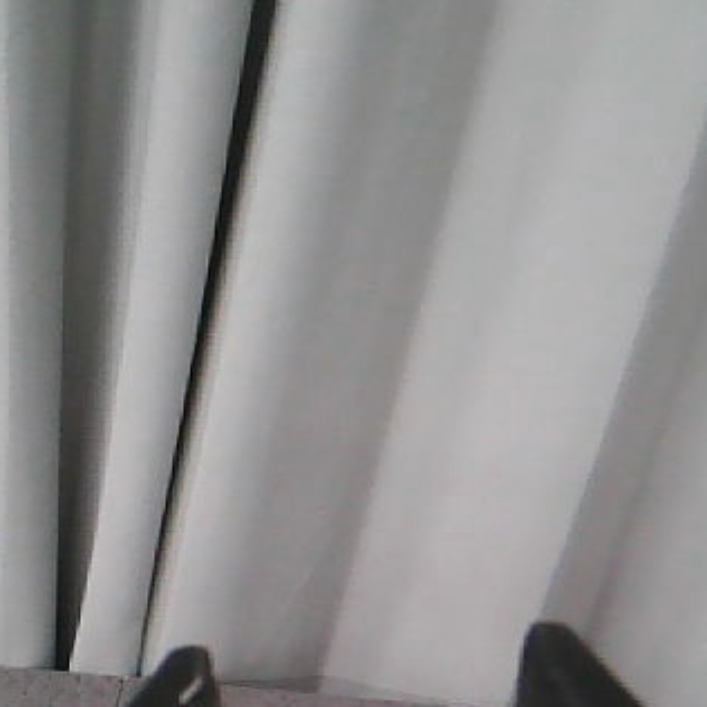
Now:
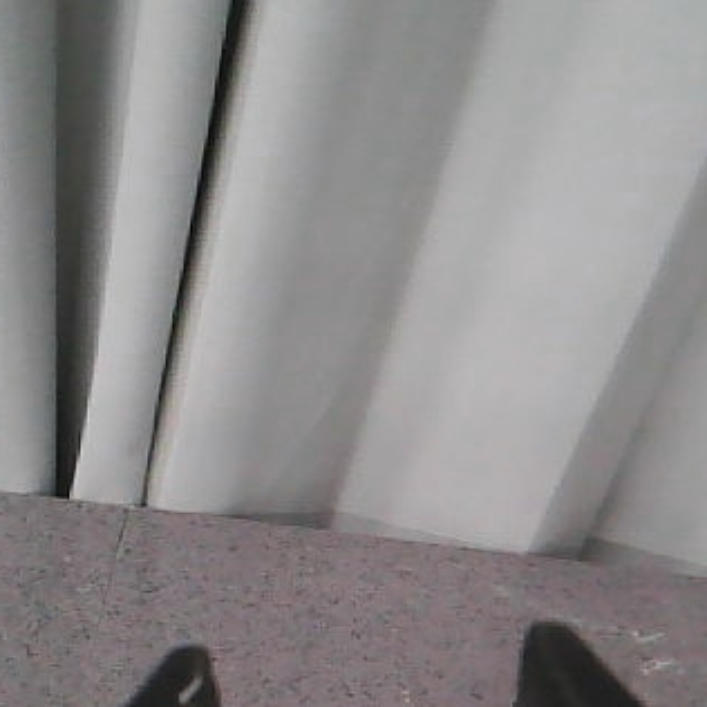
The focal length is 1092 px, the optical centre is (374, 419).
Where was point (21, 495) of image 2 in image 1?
[22, 669]
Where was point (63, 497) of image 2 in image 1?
[63, 670]
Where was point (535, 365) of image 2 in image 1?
[501, 528]
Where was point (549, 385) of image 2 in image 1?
[514, 546]
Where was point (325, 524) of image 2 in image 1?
[312, 688]
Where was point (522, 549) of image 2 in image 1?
[500, 705]
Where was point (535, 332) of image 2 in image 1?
[498, 497]
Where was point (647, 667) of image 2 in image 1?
out of view
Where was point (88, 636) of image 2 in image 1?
out of view
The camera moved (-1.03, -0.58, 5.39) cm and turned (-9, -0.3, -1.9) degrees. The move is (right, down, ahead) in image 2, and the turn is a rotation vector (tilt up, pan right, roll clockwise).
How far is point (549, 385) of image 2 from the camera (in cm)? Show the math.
Match in image 1: (514, 546)
Lens distortion: small
Without the rotation = (514, 546) rotated by (9, 0.3, 1.9) degrees = (518, 379)
Disparity in x = 518 - 549 = -31 px
Pixels from centre = 518 - 374 = 144 px
Depth = (focal length * move right - pixels from centre * move ahead) / disparity = (1092 * (-1.03) - 144 * 5.39) / (-31) = (-1124.76 - 776.16) / (-31) = -1900.92 / (-31) = 61.3 cm
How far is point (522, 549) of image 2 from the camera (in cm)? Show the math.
Match in image 1: (500, 705)
Lens distortion: small
Without the rotation = (500, 705) rotated by (9, 0.3, 1.9) degrees = (496, 532)
Disparity in x = 496 - 522 = -26 px
Pixels from centre = 496 - 374 = 122 px
Depth = (focal length * move right - pixels from centre * move ahead) / disparity = (1092 * (-1.03) - 122 * 5.39) / (-26) = (-1124.76 - 657.58) / (-26) = -1782.34 / (-26) = 68.6 cm
